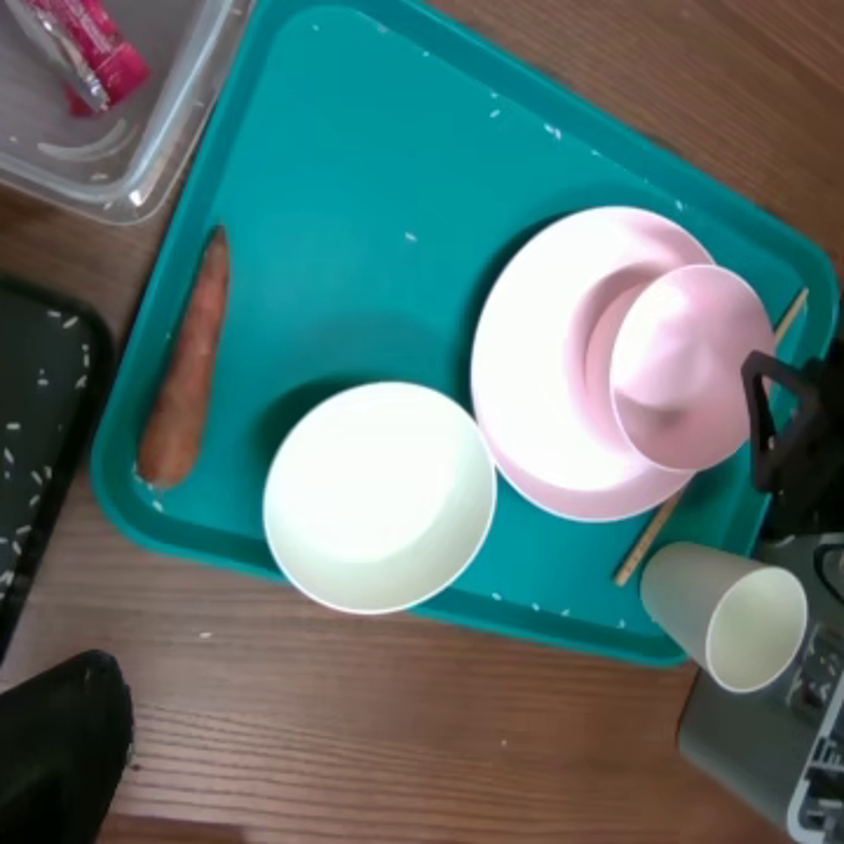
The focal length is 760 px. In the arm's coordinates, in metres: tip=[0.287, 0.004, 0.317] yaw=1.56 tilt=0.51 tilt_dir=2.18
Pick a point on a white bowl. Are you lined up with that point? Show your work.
White bowl: at (380, 493)
Where the gripper would land: (229, 390)
Error right in the picture ≈ 0.073 m
Error up in the picture ≈ -0.056 m
Picture right, in the arm's axes = (cos(yaw), sin(yaw)) = (cos(1.56), sin(1.56)) = (0.011, 1.000)
Picture up, in the arm's axes = (-sin(yaw), cos(yaw)) = (-1.000, 0.011)
Move = error right × picture right + error up × picture up = 0.073 × (0.011, 1.000) + (-0.056) × (-1.000, 0.011) = (0.057, 0.072) m
New position = tip + move = (0.287, 0.004) + (0.057, 0.072) = (0.344, 0.076) m
Length of the move = √(0.057² + 0.072²) = 0.092 m
Lined up (within 0.02 m)? 0.092 ≥ 0.02, so no
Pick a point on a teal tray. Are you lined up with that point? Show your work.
Teal tray: at (402, 151)
Where the gripper would land: (229, 390)
Error right in the picture ≈ 0.092 m
Error up in the picture ≈ 0.123 m
Picture right, in the arm's axes = (cos(yaw), sin(yaw)) = (cos(1.56), sin(1.56)) = (0.011, 1.000)
Picture up, in the arm's axes = (-sin(yaw), cos(yaw)) = (-1.000, 0.011)
Move = error right × picture right + error up × picture up = 0.092 × (0.011, 1.000) + 0.123 × (-1.000, 0.011) = (-0.122, 0.093) m
New position = tip + move = (0.287, 0.004) + (-0.122, 0.093) = (0.165, 0.097) m
Length of the move = √((-0.122)² + 0.093²) = 0.153 m
Lined up (within 0.02 m)? 0.153 ≥ 0.02, so no
